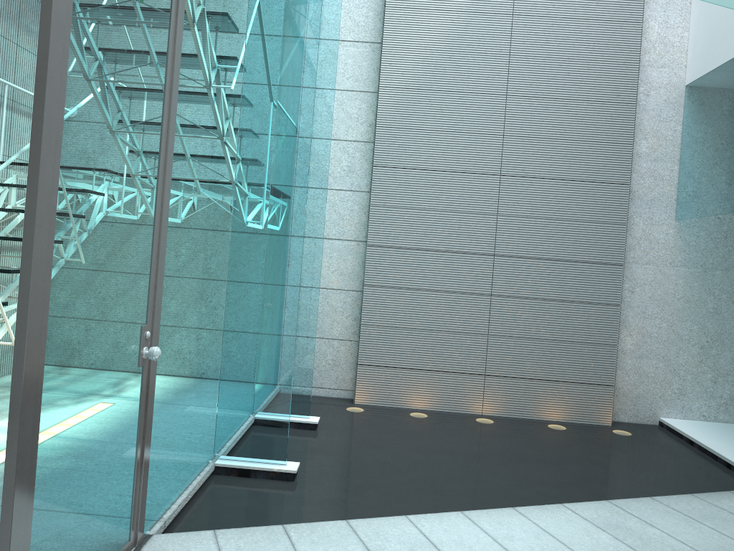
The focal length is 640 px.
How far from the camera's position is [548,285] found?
490cm

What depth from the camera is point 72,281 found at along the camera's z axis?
1680mm

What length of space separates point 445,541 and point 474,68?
11.7 ft

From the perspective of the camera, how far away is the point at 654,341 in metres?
5.06

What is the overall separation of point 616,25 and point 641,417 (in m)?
3.07

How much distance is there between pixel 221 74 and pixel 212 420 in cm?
169

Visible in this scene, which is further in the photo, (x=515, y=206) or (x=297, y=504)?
(x=515, y=206)

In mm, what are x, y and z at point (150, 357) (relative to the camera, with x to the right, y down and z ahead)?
(-749, 361, 2203)

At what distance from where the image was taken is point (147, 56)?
6.74ft

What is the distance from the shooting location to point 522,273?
4.91 meters

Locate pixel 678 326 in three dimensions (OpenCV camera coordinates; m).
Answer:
(2.48, 0.58, 5.05)

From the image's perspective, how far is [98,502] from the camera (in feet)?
6.39

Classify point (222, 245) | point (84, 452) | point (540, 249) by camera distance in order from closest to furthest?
point (84, 452)
point (222, 245)
point (540, 249)

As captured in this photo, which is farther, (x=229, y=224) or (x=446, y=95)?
(x=446, y=95)

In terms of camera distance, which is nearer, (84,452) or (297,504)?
(84,452)

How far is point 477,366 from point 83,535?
3489 millimetres

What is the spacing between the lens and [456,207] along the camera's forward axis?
4.94m

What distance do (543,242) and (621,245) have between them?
0.60 metres

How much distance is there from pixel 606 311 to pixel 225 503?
10.7 ft

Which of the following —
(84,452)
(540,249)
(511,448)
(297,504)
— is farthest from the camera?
(540,249)

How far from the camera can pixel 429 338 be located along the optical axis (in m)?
4.93

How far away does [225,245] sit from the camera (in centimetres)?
319

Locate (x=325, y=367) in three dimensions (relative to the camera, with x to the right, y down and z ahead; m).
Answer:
(-0.34, 0.92, 5.15)
